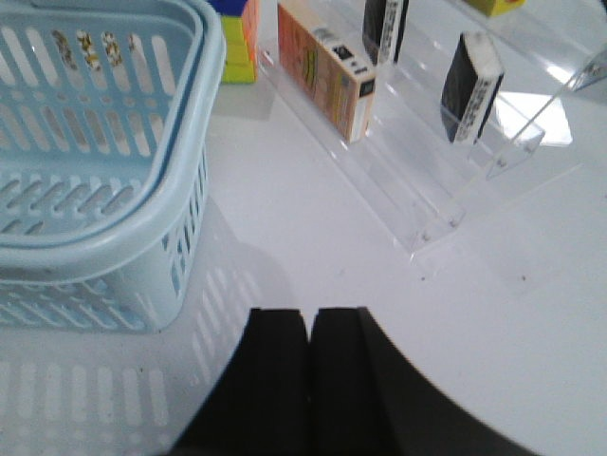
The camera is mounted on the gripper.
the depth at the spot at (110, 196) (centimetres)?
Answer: 44.5 cm.
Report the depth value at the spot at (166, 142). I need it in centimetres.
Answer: 24.5 cm.
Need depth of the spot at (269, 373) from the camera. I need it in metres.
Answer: 0.087 m.
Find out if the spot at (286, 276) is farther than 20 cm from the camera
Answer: Yes.
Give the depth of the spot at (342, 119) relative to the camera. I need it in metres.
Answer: 0.480 m.
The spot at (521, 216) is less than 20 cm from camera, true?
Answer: No.
